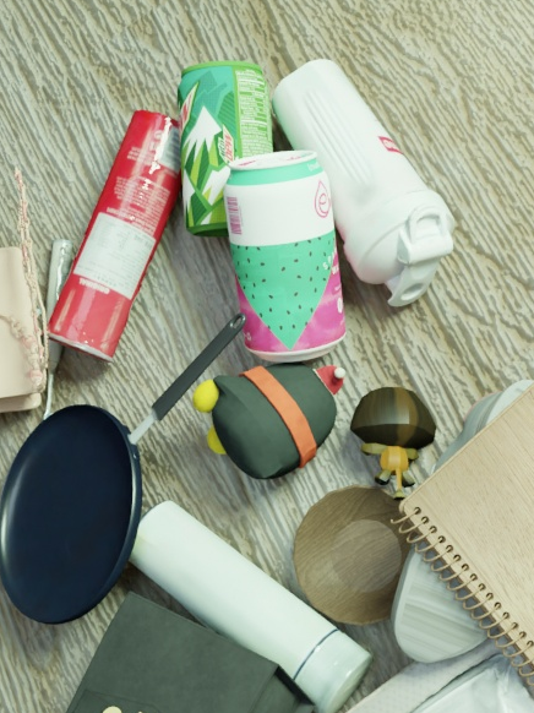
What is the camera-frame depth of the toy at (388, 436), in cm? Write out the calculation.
Edge pixels: (396, 386), (396, 498)
Physical size parallel to the image plane ≈ 9.4 cm
Size in pixels = 498 − 386 = 112 px
Focal length ≈ 1120 px
Distance = focal length × physical size ÷ size in pixels = 1120 × 9.4 ÷ 112 = 94.0 cm
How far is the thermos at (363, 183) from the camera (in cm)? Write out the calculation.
Edge pixels: (278, 83), (432, 281)
Physical size parallel to the image plane ≈ 21.8 cm
Size in pixels = √((432 − 278)² + (281 − 83)²) = 251 px
Distance = focal length × physical size ÷ size in pixels = 1120 × 21.8 ÷ 251 = 97.3 cm
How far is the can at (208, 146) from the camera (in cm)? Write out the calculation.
Edge pixels: (217, 61), (225, 235)
Physical size parallel to the image plane ≈ 15.6 cm
Size in pixels = √((225 − 217)² + (235 − 61)²) = 174 px
Distance = focal length × physical size ÷ size in pixels = 1120 × 15.6 ÷ 174 = 100.4 cm
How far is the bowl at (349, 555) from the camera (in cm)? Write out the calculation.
Edge pixels: (356, 485), (355, 625)
Physical size parallel to the image plane ≈ 11.8 cm
Size in pixels = √((356 − 355)² + (625 − 485)²) = 140 px
Distance = focal length × physical size ÷ size in pixels = 1120 × 11.8 ÷ 140 = 94.4 cm
